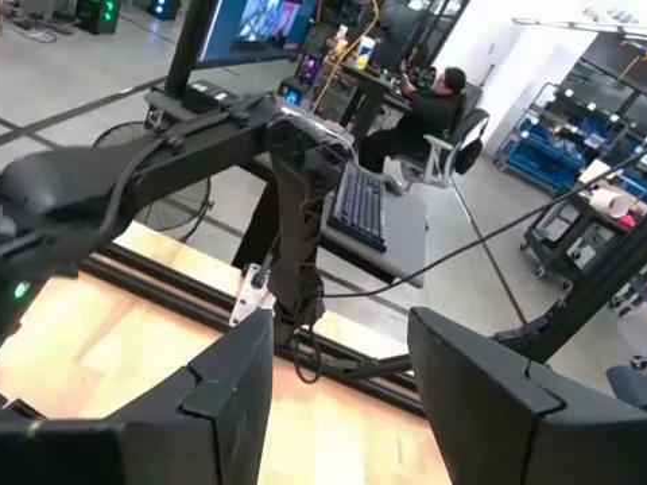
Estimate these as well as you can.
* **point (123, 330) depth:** 0.60 meters
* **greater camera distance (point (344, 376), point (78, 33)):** point (78, 33)
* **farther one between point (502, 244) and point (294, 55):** point (502, 244)
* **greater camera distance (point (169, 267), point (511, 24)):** point (511, 24)
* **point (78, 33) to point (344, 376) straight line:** 4.68 meters
